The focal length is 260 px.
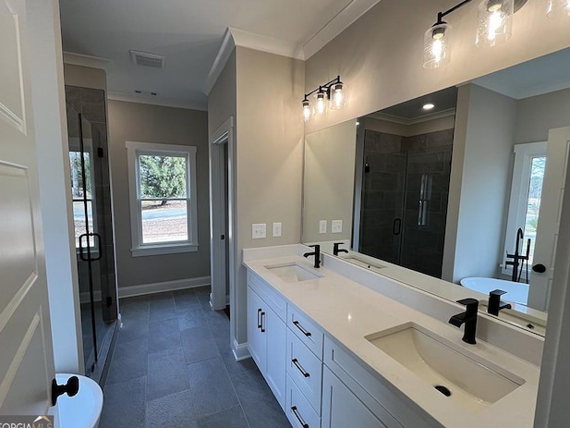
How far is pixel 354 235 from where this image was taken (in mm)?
2063

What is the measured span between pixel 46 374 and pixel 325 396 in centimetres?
112

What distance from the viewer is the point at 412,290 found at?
1498 millimetres

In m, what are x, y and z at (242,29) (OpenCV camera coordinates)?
(-0.34, -1.47, 2.11)

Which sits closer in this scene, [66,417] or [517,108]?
[517,108]

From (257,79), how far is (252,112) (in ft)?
0.90

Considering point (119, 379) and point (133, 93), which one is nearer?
point (119, 379)

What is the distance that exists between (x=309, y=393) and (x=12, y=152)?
1.59m

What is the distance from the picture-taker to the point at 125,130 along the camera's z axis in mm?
3517

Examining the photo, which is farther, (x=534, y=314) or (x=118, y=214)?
(x=118, y=214)

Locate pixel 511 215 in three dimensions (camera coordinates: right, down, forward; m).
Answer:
(1.00, 0.01, 1.18)

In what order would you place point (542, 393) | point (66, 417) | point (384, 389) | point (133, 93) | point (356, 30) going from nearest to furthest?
point (542, 393) < point (384, 389) < point (66, 417) < point (356, 30) < point (133, 93)

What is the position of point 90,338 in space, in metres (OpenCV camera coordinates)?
(-1.55, 1.00, 2.10)

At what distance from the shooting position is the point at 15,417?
0.54m

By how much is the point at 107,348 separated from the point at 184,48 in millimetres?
2845

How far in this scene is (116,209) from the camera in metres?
3.55

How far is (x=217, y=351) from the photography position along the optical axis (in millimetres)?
2536

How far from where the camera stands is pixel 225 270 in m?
3.39

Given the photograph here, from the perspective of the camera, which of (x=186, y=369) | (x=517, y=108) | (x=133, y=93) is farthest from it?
(x=133, y=93)

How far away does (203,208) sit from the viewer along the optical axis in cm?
406

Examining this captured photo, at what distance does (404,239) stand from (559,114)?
89 cm

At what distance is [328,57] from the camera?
218cm

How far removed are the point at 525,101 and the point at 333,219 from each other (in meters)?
1.40
